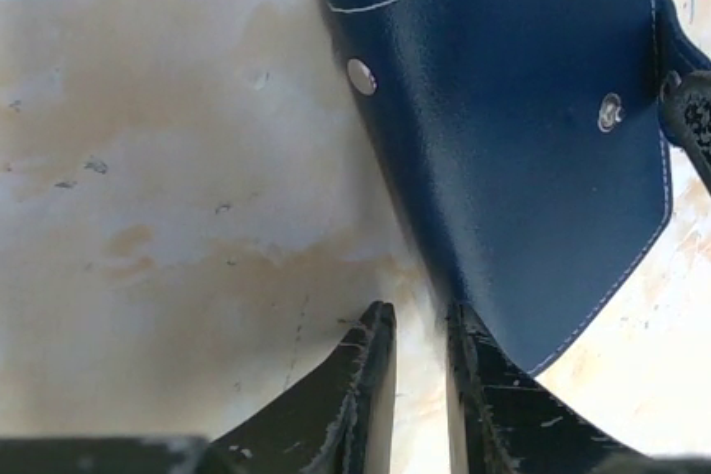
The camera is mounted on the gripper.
How far are you from the navy card holder @ <514, 45>? Measure from the fingertips. A rough figure will do. Say it as you would aloud.
Answer:
Six centimetres
